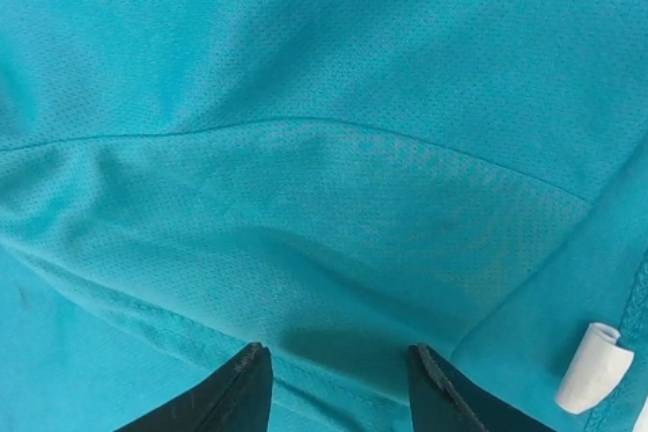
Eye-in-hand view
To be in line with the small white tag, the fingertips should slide 7.4 centimetres right.
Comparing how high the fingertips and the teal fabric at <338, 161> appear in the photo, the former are lower.
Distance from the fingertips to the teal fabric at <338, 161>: 5.5 centimetres.
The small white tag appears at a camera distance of 15.0 centimetres.
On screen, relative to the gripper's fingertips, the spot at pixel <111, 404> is lower.
